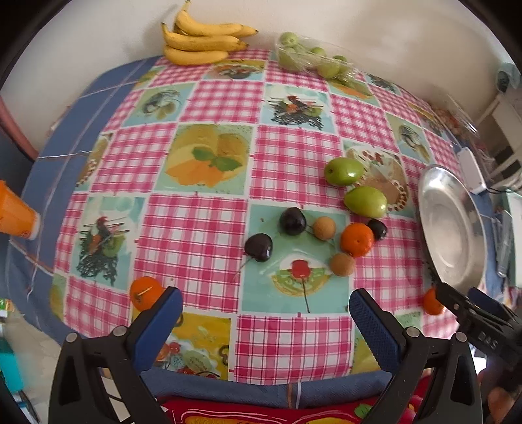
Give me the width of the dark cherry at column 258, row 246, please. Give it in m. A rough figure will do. about 0.03 meters
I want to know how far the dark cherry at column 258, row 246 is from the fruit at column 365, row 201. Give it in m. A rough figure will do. about 0.12 meters
